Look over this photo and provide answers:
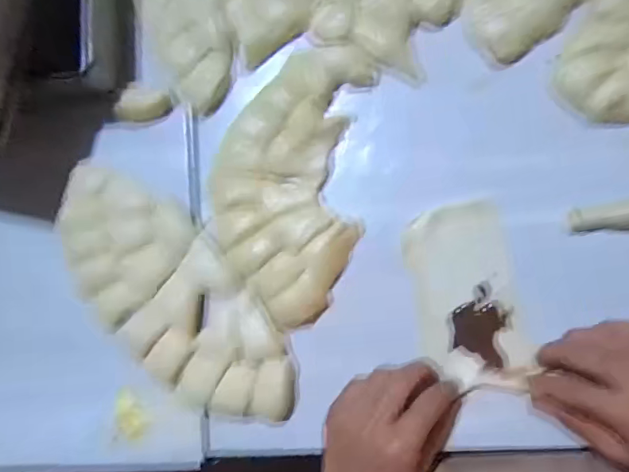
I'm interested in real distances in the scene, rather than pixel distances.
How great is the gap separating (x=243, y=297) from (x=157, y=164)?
0.152 m

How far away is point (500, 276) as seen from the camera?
374mm

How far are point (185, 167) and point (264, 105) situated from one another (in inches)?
3.80

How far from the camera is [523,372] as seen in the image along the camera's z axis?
1.173 feet

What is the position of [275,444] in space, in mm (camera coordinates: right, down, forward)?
(-33, 181, 399)

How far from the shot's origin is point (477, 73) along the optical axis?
0.390 metres

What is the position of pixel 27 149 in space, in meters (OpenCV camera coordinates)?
(-0.253, -0.076, 0.417)

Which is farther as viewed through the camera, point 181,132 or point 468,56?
point 181,132

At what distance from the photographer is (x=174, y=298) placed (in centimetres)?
41.5

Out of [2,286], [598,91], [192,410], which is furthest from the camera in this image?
[2,286]

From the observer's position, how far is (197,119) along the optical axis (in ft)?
1.447

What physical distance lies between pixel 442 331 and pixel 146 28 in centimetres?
38.9

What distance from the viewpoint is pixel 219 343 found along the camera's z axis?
402 millimetres

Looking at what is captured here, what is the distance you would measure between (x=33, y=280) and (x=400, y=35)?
2.358 feet

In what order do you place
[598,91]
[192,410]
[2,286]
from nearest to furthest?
[598,91], [192,410], [2,286]

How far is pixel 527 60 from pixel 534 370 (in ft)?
0.850

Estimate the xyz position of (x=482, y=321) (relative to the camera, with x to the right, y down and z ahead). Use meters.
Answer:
(0.140, 0.071, 0.374)

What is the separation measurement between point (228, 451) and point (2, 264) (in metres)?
0.528

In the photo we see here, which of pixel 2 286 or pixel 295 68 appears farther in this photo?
pixel 2 286

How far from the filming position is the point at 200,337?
0.405 metres

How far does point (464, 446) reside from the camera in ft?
1.178

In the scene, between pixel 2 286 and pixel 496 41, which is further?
pixel 2 286

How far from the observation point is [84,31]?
0.408m
